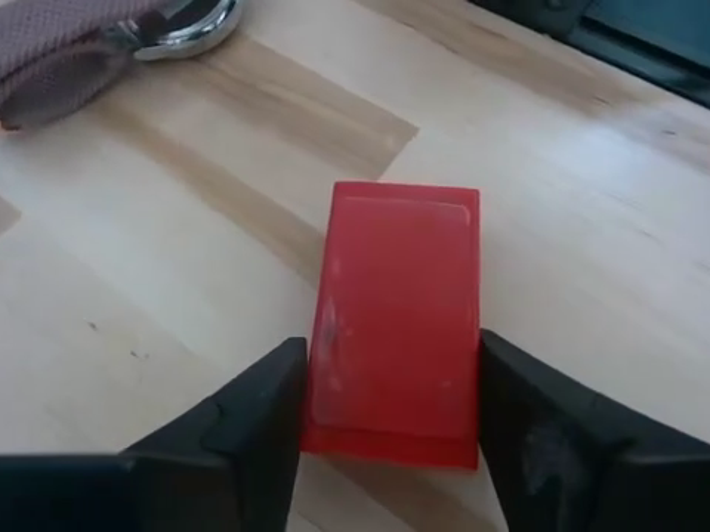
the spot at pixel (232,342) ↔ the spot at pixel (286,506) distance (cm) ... 4.2
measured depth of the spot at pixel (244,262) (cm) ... 12.2
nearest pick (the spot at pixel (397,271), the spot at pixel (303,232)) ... spot at pixel (397,271)
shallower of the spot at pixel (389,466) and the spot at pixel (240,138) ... spot at pixel (389,466)
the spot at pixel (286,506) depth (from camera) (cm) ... 8.3
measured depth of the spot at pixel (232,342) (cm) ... 11.4
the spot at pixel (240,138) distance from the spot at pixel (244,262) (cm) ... 3.9
